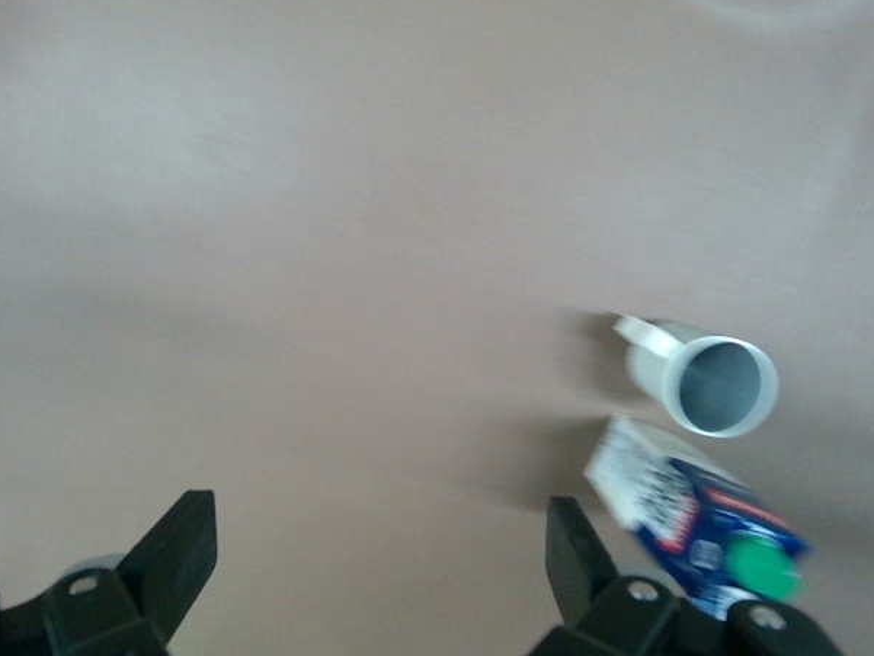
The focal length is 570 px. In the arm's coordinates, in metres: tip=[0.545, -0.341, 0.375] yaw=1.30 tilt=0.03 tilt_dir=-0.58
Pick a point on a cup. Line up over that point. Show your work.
Cup: at (714, 380)
Where the gripper would land: (411, 330)
Offset right in the image ≈ 0.279 m
Offset up in the image ≈ -0.046 m
Image right, in the arm's axes = (cos(yaw), sin(yaw)) = (cos(1.30), sin(1.30)) = (0.267, 0.964)
Image up, in the arm's axes = (-sin(yaw), cos(yaw)) = (-0.964, 0.267)
Move = offset right * image right + offset up * image up = 0.279 * (0.267, 0.964) + (-0.046) * (-0.964, 0.267) = (0.119, 0.257) m
Goal = tip + move = (0.545, -0.341) + (0.119, 0.257) = (0.664, -0.084) m
Distance to move = sqrt(0.119^2 + 0.257^2) = 0.283 m
Lined up already (within 0.02 m)? 0.283 >= 0.02, so no
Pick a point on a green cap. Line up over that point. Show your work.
Green cap: at (759, 565)
Where the gripper would land: (411, 330)
Offset right in the image ≈ 0.223 m
Offset up in the image ≈ -0.123 m
Image right, in the arm's axes = (cos(yaw), sin(yaw)) = (cos(1.30), sin(1.30)) = (0.267, 0.964)
Image up, in the arm's axes = (-sin(yaw), cos(yaw)) = (-0.964, 0.267)
Move = offset right * image right + offset up * image up = 0.223 * (0.267, 0.964) + (-0.123) * (-0.964, 0.267) = (0.178, 0.182) m
Goal = tip + move = (0.545, -0.341) + (0.178, 0.182) = (0.723, -0.159) m
Distance to move = sqrt(0.178^2 + 0.182^2) = 0.255 m
Lined up already (within 0.02 m)? 0.255 >= 0.02, so no
